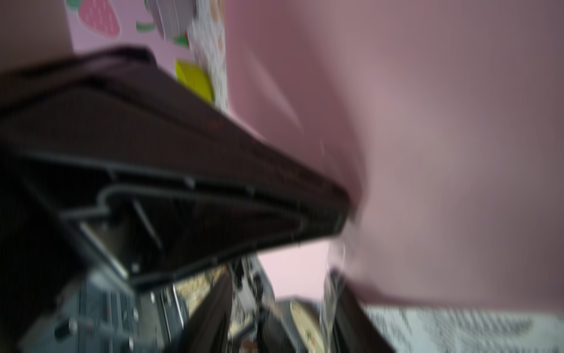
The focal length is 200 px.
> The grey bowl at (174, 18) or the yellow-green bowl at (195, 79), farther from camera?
Looks like the yellow-green bowl.
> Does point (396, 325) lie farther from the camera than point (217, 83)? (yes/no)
No
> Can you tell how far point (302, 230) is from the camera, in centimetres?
Somewhere near 6.4 cm.
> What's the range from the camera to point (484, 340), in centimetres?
Maybe 12.1 cm.
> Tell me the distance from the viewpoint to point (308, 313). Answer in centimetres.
Roughly 35.1 cm.
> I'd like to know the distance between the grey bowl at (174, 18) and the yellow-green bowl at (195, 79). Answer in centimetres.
Estimated: 10.0 cm.
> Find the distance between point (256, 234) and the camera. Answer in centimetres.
About 6.9 cm.
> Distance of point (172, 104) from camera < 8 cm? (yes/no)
Yes
